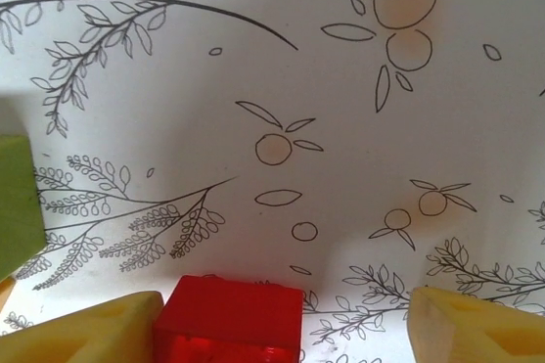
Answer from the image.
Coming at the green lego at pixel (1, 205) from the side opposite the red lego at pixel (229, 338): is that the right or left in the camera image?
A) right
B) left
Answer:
B
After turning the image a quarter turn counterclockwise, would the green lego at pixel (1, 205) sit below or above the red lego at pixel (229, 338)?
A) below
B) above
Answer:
A
